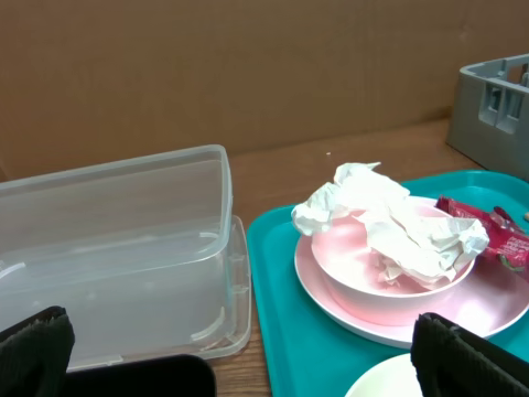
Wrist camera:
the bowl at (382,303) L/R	right
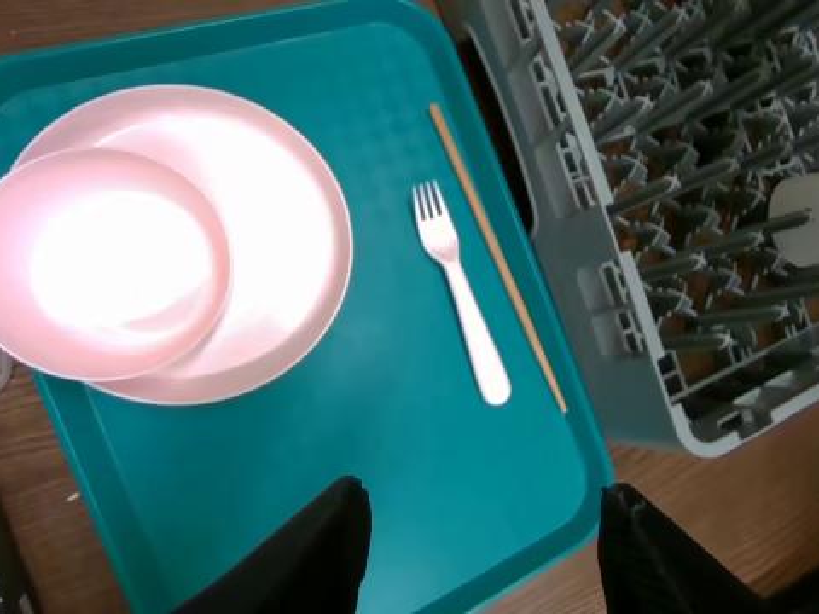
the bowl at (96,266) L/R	left
